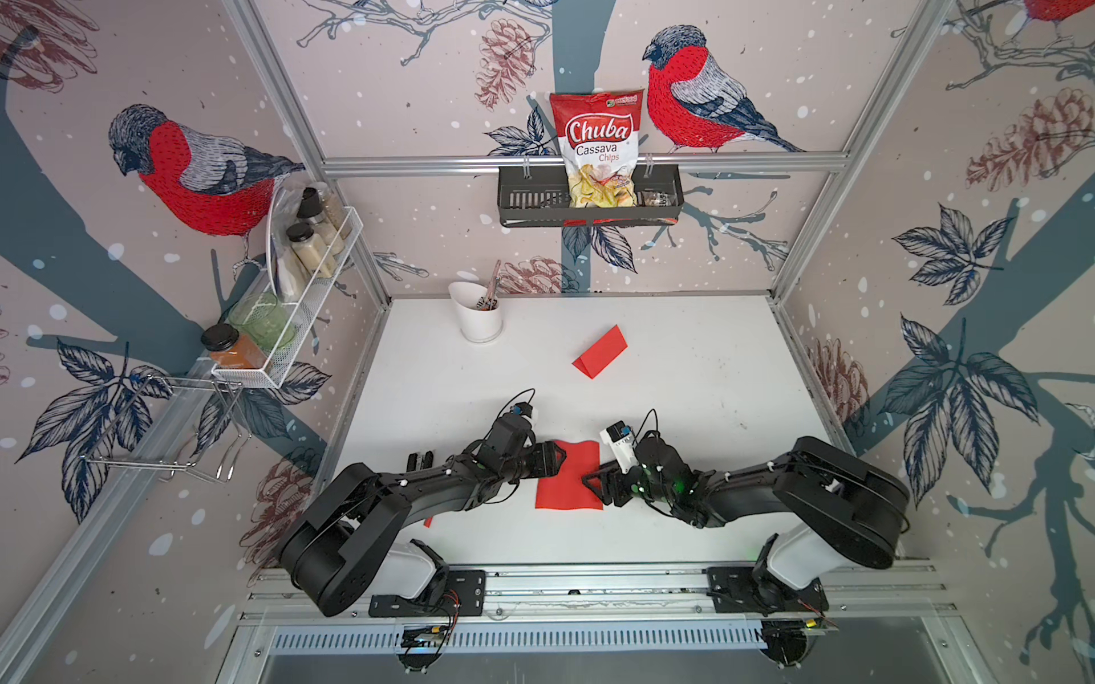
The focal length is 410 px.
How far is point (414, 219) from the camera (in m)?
1.090
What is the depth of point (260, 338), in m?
0.677
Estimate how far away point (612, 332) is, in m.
1.078
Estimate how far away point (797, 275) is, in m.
1.190
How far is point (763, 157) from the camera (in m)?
0.944
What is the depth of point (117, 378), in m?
0.545
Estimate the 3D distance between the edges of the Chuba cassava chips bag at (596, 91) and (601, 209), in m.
0.220
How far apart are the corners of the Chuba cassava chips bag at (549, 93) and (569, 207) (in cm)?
21.9
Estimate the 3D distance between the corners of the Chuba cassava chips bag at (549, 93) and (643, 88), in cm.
18.3
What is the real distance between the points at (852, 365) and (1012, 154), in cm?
49.5
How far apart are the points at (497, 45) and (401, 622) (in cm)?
107.6
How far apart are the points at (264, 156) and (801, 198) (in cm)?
122.3
